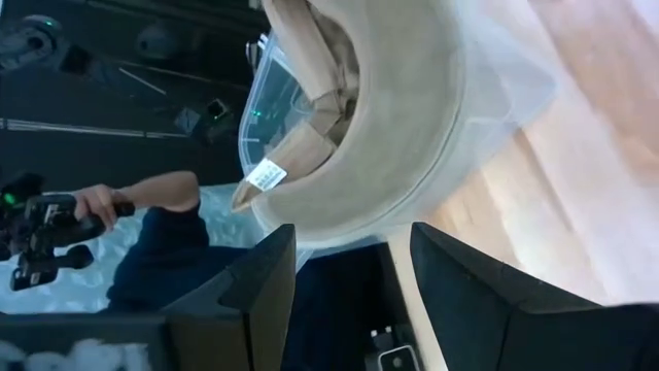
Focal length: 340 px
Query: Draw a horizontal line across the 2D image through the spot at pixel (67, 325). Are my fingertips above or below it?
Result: above
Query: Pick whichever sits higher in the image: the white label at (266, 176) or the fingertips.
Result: the white label at (266, 176)
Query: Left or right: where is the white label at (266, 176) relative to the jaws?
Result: left
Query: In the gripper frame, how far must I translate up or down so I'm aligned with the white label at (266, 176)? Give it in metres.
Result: down by 0.026
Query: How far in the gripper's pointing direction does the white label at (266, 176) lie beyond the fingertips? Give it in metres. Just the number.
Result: 0.141
